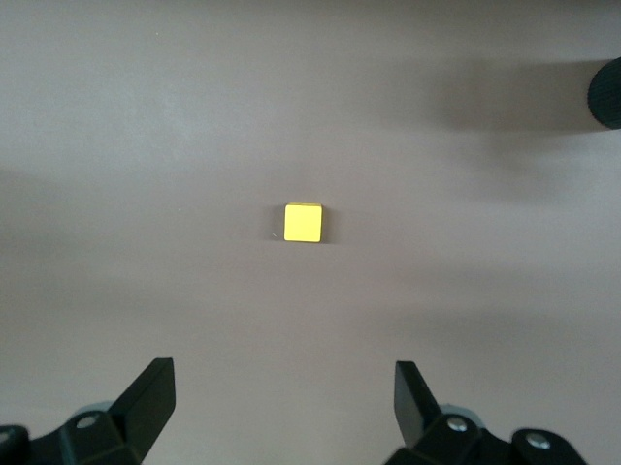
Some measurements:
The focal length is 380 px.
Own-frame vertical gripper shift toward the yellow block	up
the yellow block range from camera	0.51 m
